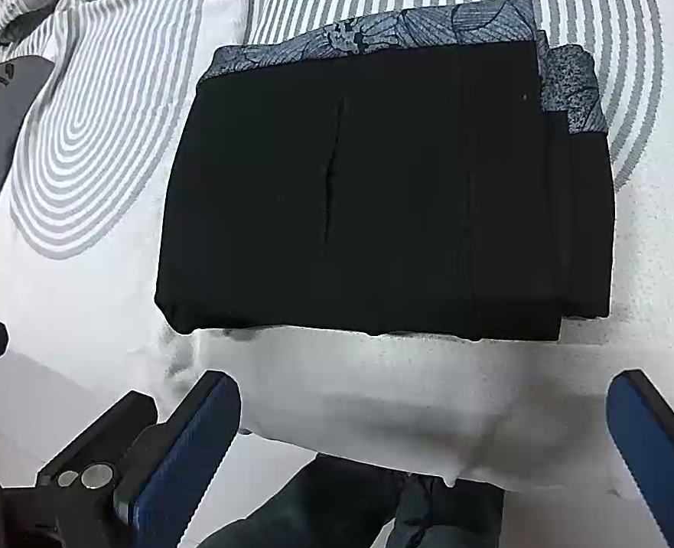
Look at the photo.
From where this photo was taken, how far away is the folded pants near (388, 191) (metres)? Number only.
0.241
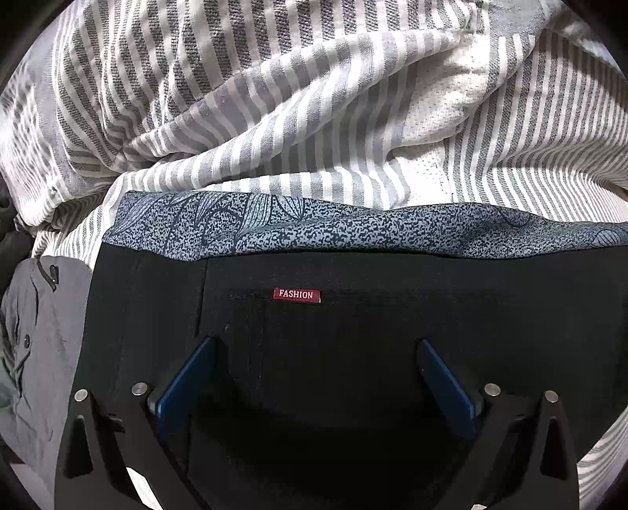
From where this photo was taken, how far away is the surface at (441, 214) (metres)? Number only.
0.134
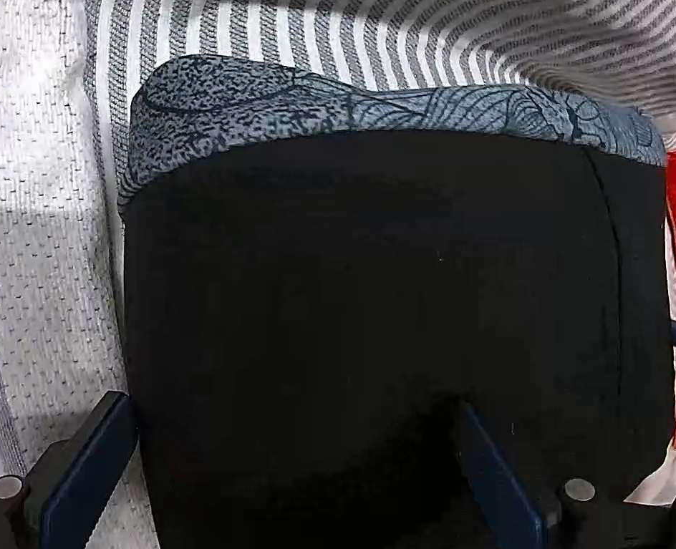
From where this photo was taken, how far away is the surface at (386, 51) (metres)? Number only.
0.200
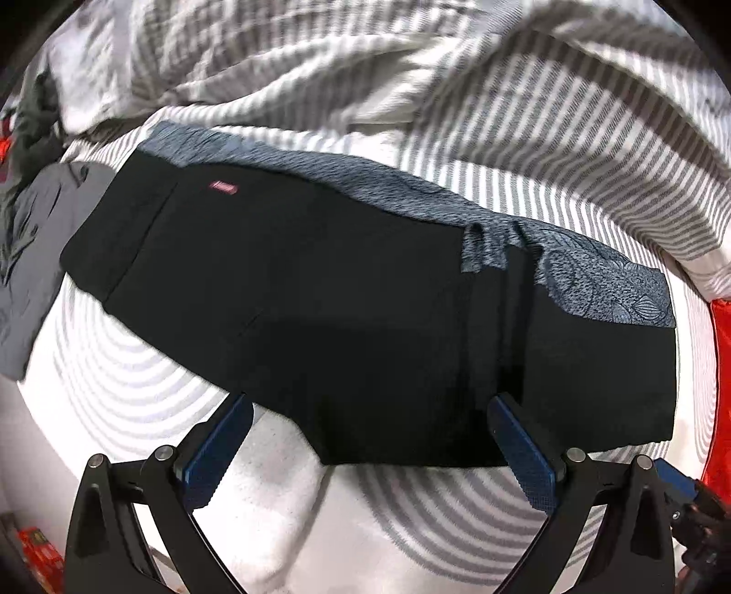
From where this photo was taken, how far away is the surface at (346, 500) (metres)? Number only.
0.172
